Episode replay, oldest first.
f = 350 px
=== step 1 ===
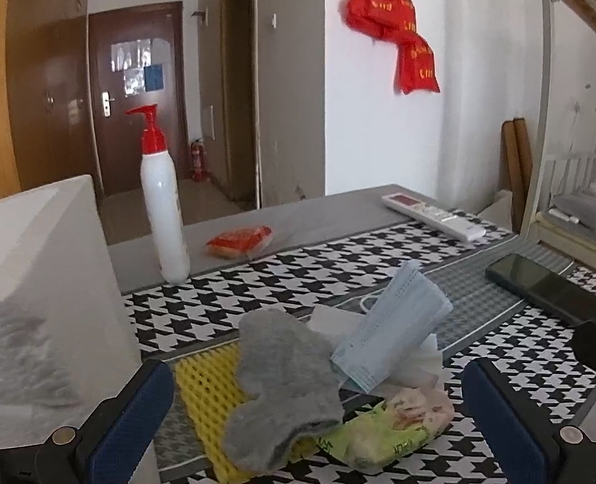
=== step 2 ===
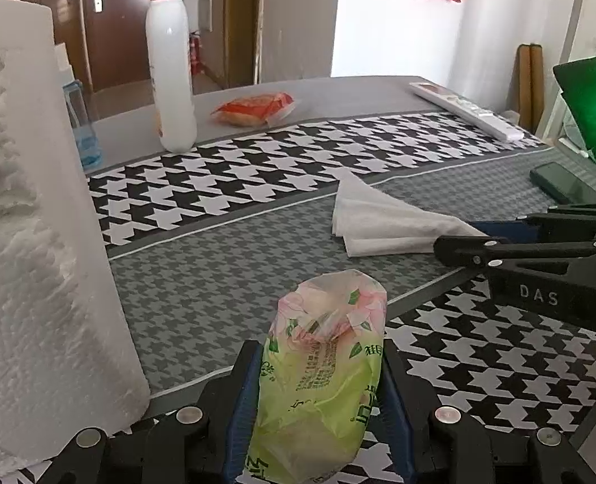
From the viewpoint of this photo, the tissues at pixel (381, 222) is 215 mm away.
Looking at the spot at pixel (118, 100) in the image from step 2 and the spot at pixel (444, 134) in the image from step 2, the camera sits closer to the spot at pixel (444, 134) in the image from step 2.
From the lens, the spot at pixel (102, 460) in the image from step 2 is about 59 mm away.
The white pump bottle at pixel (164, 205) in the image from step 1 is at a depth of 345 mm.
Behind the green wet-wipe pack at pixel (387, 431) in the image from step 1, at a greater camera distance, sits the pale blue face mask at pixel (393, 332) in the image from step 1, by 57 mm.
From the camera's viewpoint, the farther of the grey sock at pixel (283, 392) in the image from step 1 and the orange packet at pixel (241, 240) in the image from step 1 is the orange packet.
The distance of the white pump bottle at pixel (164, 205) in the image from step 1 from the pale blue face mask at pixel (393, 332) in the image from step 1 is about 256 mm.
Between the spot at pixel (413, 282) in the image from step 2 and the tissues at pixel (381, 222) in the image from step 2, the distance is 43 mm.
